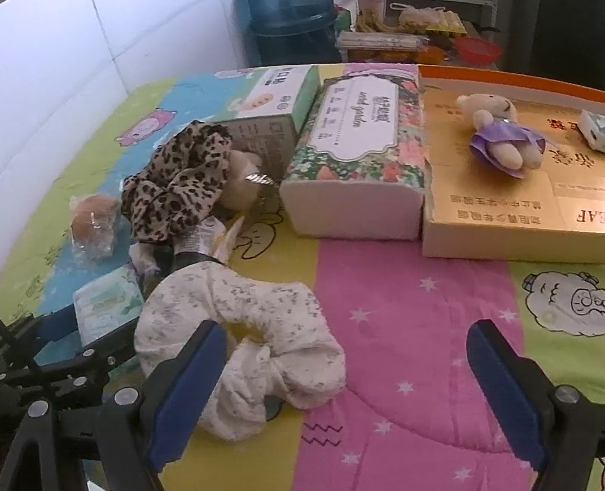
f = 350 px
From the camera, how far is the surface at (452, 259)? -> 20.8 cm
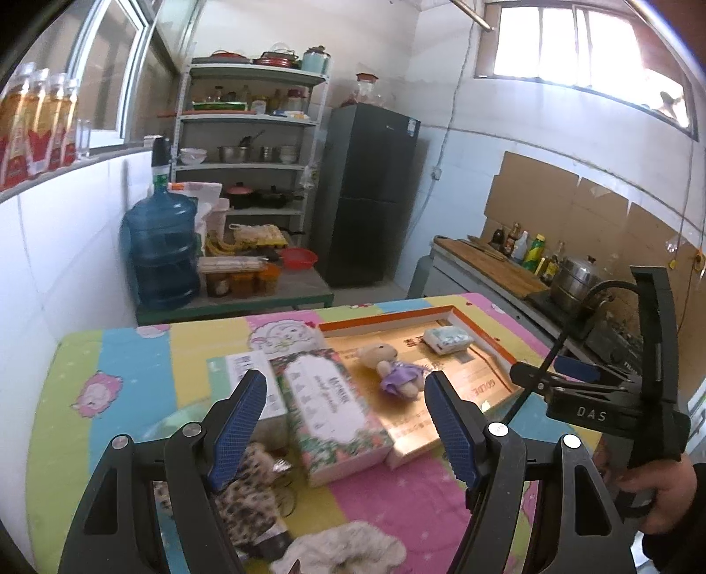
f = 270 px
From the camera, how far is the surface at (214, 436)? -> 6.8 cm
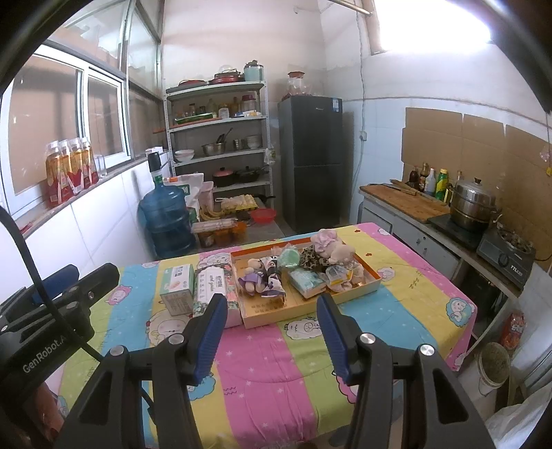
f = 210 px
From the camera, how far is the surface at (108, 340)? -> 31.9 cm
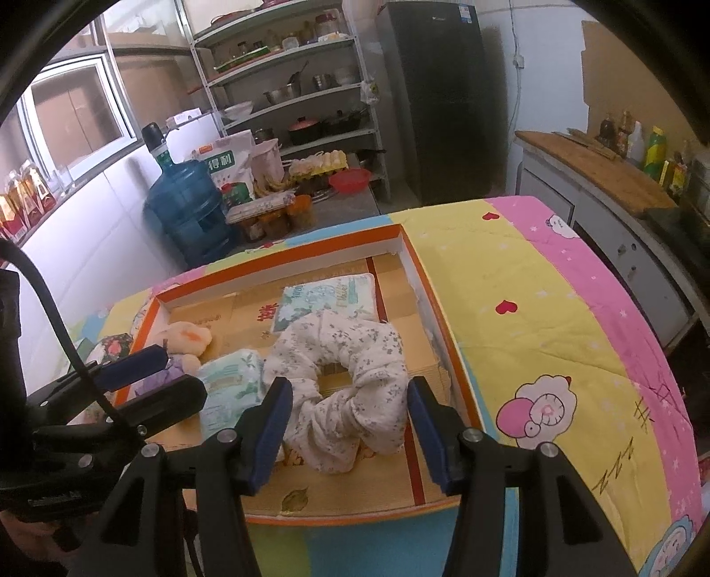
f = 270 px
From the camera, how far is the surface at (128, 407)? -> 8.0 cm
